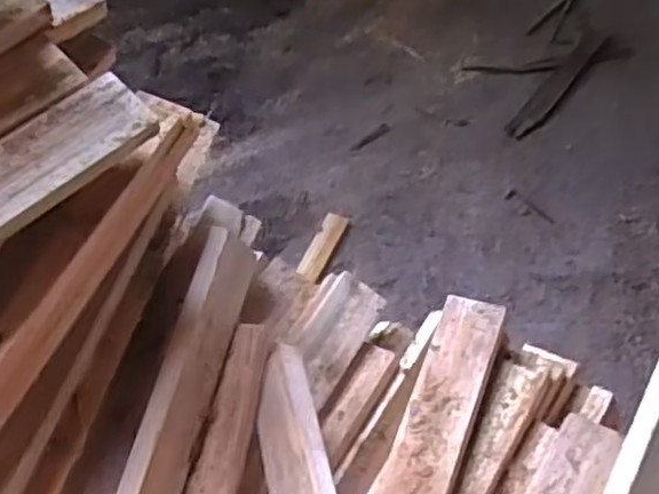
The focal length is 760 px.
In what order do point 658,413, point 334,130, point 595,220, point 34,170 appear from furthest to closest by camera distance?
1. point 334,130
2. point 595,220
3. point 658,413
4. point 34,170

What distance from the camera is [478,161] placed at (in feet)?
6.29

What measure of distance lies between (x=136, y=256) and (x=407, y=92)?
1.59m

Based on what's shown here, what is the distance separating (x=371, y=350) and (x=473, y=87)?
1514mm

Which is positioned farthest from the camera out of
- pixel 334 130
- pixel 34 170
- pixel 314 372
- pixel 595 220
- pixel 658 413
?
pixel 334 130

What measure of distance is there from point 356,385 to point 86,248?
276 millimetres

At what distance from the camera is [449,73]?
2105mm

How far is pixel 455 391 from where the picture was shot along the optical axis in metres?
0.61

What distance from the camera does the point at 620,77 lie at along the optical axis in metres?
2.14

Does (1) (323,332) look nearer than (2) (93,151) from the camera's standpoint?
No

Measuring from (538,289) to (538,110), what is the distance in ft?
1.84

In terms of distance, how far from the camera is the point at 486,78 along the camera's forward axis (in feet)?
6.91

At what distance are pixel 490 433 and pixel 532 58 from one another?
1.72 metres

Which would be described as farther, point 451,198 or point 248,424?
point 451,198

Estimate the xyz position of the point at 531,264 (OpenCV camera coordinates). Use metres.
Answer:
(0.461, 0.040, 1.735)

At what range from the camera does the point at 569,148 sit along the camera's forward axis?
1.94 meters

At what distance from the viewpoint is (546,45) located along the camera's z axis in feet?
7.02

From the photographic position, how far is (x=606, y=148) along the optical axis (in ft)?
6.41

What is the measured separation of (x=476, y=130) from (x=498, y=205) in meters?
0.24

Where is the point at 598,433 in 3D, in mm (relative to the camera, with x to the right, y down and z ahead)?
(204, 142, 577)

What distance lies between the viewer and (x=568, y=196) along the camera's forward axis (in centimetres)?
185.5

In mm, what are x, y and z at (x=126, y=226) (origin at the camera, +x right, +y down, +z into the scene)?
(-155, -15, 576)

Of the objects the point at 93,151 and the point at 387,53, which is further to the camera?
the point at 387,53
